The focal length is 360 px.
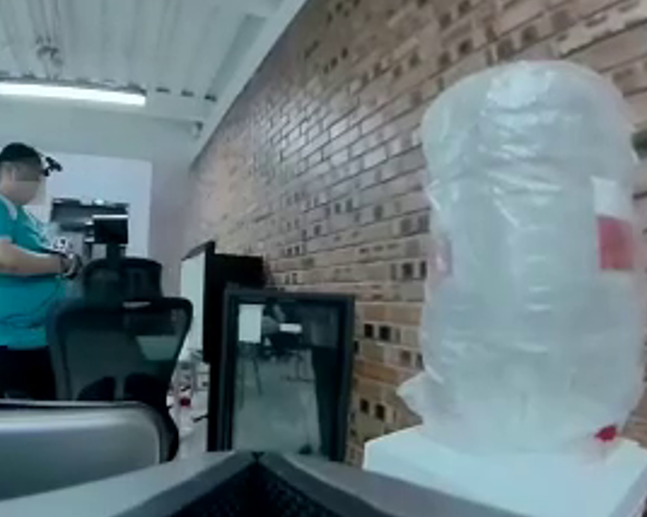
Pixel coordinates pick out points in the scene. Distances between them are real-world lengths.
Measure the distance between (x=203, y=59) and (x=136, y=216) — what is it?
1.69 metres

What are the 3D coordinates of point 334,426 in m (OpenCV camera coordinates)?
(0.038, 0.448, 0.926)

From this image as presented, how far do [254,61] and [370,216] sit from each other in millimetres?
1552

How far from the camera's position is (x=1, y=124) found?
236.9 centimetres

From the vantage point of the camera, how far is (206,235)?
2.85 m

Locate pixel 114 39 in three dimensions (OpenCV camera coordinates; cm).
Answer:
(-146.4, -163.7, 218.4)

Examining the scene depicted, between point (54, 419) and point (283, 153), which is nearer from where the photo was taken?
point (54, 419)

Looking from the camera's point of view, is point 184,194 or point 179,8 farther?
point 184,194

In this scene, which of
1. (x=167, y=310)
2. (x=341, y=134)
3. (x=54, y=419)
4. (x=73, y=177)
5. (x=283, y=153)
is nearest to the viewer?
(x=54, y=419)

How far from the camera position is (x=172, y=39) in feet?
7.56

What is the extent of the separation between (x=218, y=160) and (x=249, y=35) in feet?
3.10

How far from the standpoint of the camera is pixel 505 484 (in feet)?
1.01

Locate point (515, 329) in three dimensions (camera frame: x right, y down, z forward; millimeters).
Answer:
(193, 69, 349)

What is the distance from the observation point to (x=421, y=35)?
95.7 centimetres

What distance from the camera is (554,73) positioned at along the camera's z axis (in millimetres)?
358

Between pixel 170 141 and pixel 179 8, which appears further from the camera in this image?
pixel 170 141

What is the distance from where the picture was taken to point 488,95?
1.259 ft

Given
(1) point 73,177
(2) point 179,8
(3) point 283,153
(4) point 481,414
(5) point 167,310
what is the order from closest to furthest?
1. (4) point 481,414
2. (5) point 167,310
3. (3) point 283,153
4. (2) point 179,8
5. (1) point 73,177

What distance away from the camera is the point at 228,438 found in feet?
3.20

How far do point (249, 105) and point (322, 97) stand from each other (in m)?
0.90

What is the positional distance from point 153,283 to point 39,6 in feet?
7.21

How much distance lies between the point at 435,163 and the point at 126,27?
8.764 ft

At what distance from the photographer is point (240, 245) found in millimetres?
2132
